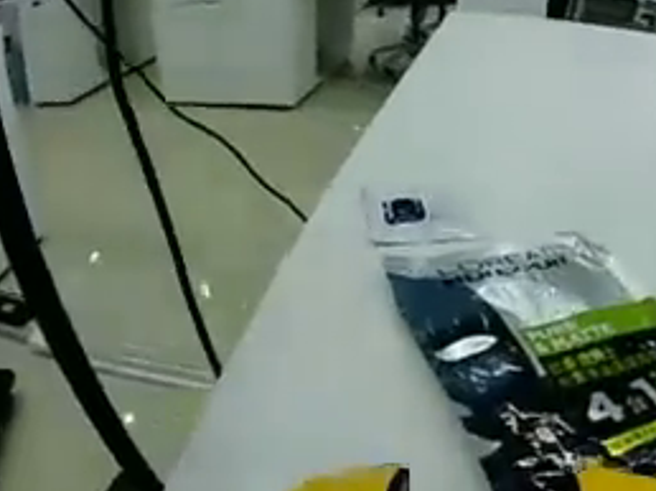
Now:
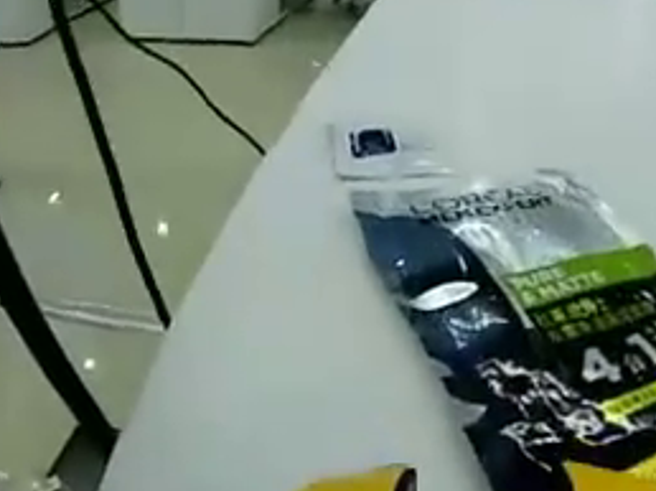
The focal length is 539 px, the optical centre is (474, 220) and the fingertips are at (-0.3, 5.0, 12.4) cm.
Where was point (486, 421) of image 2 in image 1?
[500, 454]
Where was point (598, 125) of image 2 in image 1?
[614, 187]
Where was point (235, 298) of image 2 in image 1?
[276, 352]
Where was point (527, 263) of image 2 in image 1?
[542, 317]
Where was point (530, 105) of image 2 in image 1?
[550, 170]
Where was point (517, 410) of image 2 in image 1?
[529, 446]
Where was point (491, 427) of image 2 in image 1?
[504, 460]
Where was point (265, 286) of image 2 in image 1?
[308, 339]
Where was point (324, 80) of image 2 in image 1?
[361, 146]
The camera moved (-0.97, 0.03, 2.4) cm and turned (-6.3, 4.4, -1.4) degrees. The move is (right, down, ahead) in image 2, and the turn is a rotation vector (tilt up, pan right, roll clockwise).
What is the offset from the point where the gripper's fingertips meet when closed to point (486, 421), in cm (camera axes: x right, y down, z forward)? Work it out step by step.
Same point in image 1: (500, 454)
Lens distortion: too large to triangulate
Estimated depth ≈ 14.8 cm
Right of the camera ≈ 0.4 cm
Down from the camera ≈ 5.8 cm
Offset = (right, down, depth) − fingertips = (0.4, 5.8, 14.8) − (-0.3, 5.0, 12.4) = (0.7, 0.8, 2.4) cm
Is that point where the fingertips would close? no
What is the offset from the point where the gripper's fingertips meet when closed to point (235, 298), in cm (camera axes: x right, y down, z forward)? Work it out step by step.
Same point in image 1: (276, 352)
Lens distortion: too large to triangulate
Estimated depth ≈ 17.0 cm
Right of the camera ≈ -8.2 cm
Down from the camera ≈ 2.7 cm
Offset = (right, down, depth) − fingertips = (-8.2, 2.7, 17.0) − (-0.3, 5.0, 12.4) = (-7.9, -2.3, 4.6) cm
Is that point where the fingertips would close? no
